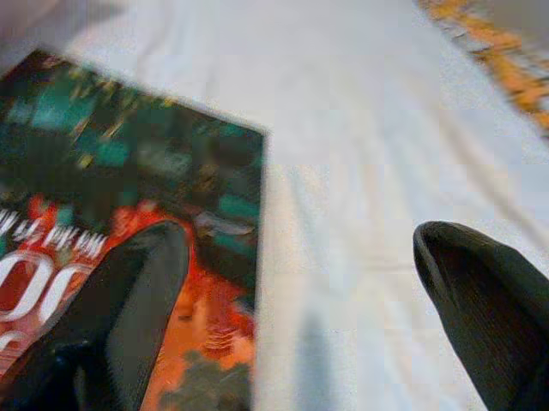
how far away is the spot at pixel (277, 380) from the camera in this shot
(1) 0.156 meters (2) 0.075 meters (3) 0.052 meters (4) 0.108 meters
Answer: 1
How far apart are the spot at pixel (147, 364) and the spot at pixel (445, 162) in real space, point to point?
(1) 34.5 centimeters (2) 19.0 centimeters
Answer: 1
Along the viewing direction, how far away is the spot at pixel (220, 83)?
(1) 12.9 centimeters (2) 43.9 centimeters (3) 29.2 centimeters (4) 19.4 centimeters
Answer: 3
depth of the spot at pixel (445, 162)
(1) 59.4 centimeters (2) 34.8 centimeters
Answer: 2
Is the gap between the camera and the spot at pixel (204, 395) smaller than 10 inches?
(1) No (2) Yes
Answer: 2
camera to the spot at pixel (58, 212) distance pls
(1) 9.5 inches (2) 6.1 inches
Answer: 2
